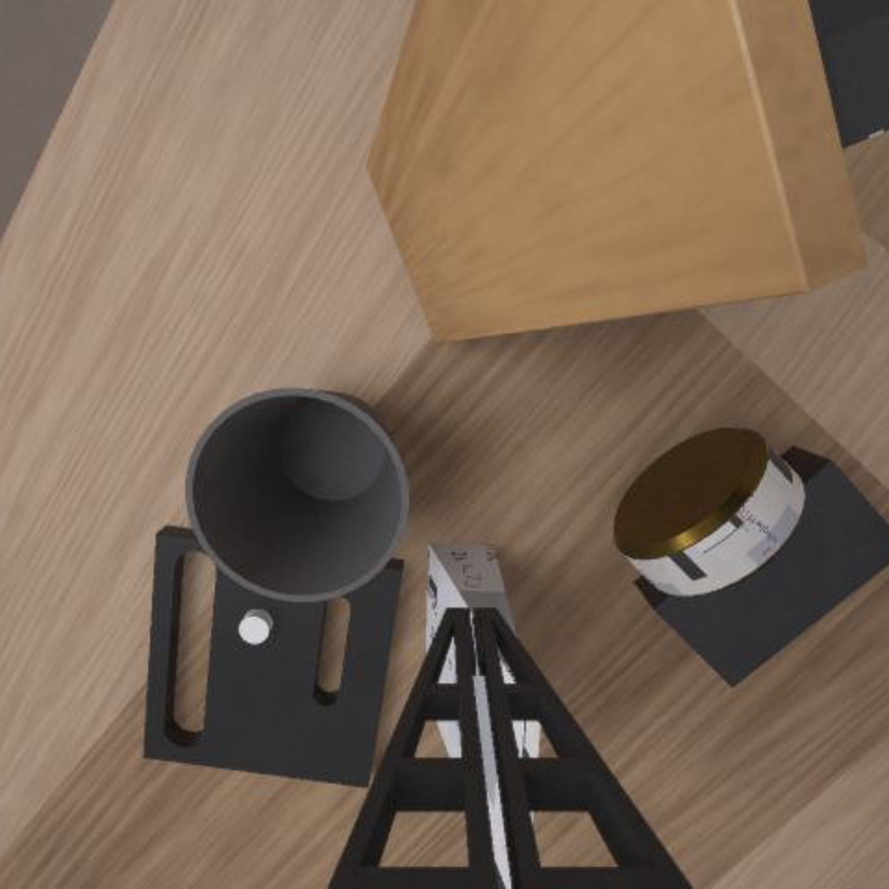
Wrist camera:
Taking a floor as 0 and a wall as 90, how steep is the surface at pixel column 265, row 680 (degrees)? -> 0
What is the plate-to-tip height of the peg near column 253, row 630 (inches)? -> 0.3
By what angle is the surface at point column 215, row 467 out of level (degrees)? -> 81
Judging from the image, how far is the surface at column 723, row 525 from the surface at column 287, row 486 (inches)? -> 8.4
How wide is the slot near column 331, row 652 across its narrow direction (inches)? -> 0.6
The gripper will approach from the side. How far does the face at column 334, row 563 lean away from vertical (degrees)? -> 9
